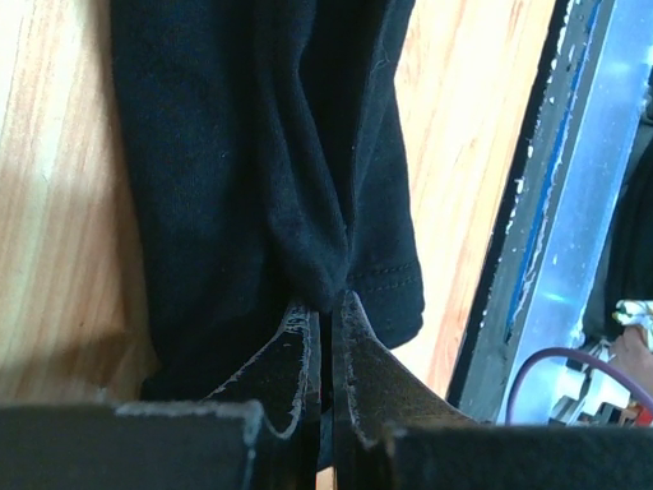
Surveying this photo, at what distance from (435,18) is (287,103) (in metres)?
0.113

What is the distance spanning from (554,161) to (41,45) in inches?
15.51

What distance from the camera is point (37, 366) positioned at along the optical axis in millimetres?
107

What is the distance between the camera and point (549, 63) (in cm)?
35.8

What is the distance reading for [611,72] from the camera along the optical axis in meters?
0.526

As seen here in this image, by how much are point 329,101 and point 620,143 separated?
0.699 metres

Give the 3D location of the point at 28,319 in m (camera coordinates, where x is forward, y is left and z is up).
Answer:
(0.103, 0.055, -0.014)

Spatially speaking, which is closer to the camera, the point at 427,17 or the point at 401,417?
the point at 401,417

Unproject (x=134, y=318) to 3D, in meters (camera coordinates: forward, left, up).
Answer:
(0.124, 0.043, -0.016)

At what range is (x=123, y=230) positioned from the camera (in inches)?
4.54

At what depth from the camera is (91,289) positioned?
0.113 m

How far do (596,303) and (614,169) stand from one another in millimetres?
295

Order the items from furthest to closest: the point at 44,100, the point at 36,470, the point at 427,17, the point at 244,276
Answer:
the point at 427,17 > the point at 244,276 > the point at 44,100 > the point at 36,470

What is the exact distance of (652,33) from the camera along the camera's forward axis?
705 mm

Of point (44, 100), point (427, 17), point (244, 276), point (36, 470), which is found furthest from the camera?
point (427, 17)

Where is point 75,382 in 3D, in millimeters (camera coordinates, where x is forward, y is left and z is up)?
(116, 52, -29)

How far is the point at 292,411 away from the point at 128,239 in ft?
0.203

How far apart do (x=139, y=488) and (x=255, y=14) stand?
0.341 feet

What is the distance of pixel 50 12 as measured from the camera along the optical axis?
91mm

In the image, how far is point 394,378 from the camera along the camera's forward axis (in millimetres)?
89

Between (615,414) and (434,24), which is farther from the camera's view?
(615,414)

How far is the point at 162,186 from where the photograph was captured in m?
0.111
